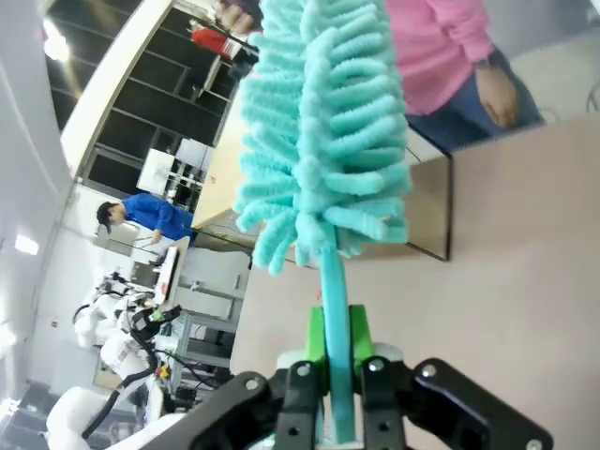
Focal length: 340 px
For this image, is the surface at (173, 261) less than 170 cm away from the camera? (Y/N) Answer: N.
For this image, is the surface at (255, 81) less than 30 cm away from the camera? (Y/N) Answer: Y.
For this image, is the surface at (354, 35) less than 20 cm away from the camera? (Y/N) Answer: Y.
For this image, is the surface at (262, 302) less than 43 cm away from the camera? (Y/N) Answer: N.
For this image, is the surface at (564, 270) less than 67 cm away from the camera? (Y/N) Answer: Y.
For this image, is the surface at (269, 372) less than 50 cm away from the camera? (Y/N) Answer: N.
